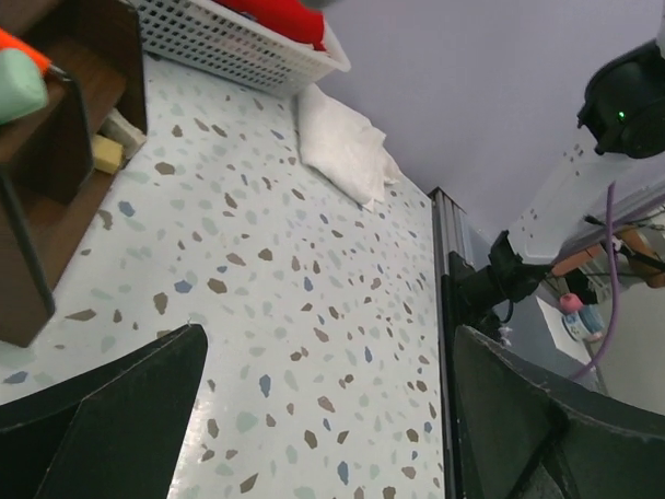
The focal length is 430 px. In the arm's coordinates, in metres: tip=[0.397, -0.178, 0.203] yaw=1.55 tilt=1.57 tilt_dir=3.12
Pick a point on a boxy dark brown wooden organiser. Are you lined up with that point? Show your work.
Boxy dark brown wooden organiser: pixel (49, 188)
Where the gripper would land, going straight down: (129, 468)
Gap right in the image ≈ -0.112 m
Gap up in the image ≈ 0.129 m
Image right, in the arm's axes = (cos(yaw), sin(yaw)) = (cos(1.55), sin(1.55)) = (0.021, 1.000)
Image up, in the arm's axes = (-sin(yaw), cos(yaw)) = (-1.000, 0.021)
Move = gap right · image right + gap up · image up = -0.112 · (0.021, 1.000) + 0.129 · (-1.000, 0.021) = (-0.131, -0.109) m
Target = tip + move = (0.397, -0.178) + (-0.131, -0.109) = (0.266, -0.287) m
Distance to move = √((-0.131)² + (-0.109)²) = 0.170 m
Lined up (within 0.02 m)? 0.170 ≥ 0.02, so no
